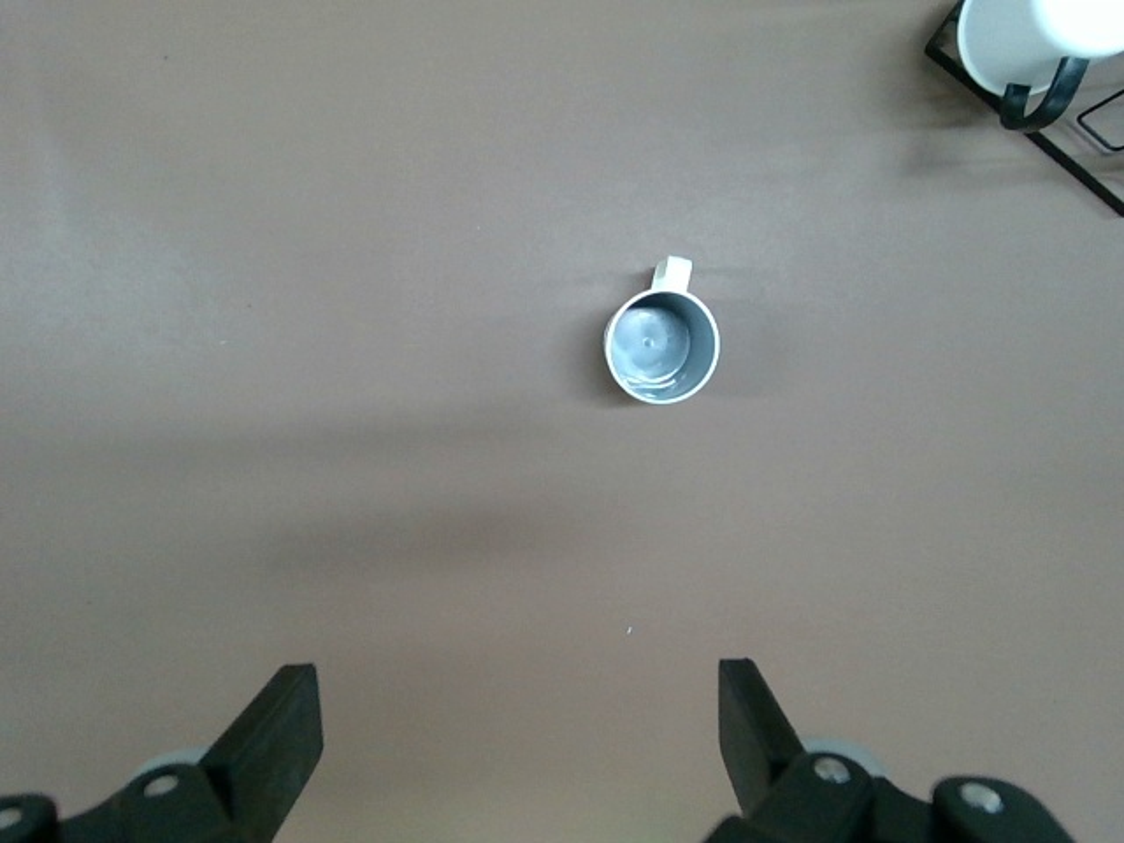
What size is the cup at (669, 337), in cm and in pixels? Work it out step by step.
Actual span ≈ 9.6 cm
Edges: (624, 388), (701, 302)
Span in pixels = √((701 − 624)² + (388 − 302)²) = 115 px
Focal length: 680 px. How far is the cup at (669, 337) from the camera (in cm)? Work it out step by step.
Distance = focal length × actual span / span in pixels = 680 × 9.6 / 115 = 56.8 cm
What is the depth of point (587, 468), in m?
0.603
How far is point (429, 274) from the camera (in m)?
0.579
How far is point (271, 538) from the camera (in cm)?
61.4
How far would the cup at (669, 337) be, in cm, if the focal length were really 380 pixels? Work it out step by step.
Distance = focal length × actual span / span in pixels = 380 × 9.6 / 115 = 31.7 cm
